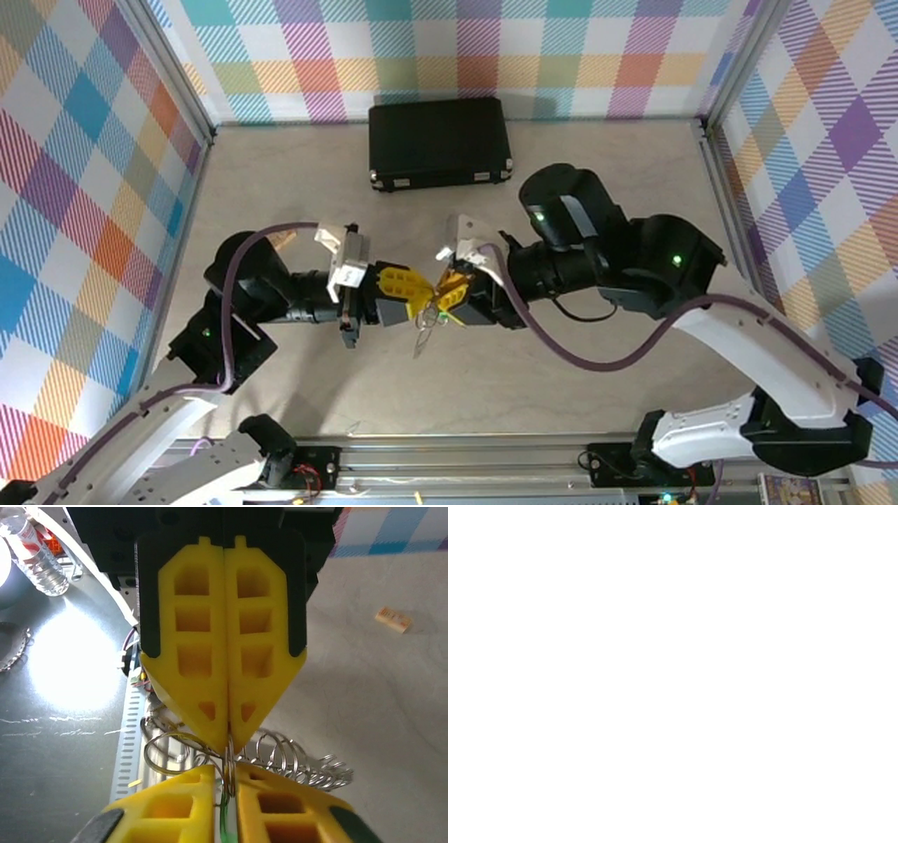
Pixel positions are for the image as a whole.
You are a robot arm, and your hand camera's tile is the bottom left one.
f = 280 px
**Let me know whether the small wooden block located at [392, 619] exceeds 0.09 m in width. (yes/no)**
No

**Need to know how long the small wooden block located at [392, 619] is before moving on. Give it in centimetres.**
6.2 cm, roughly.

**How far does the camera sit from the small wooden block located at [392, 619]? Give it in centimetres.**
54.2 cm or so.

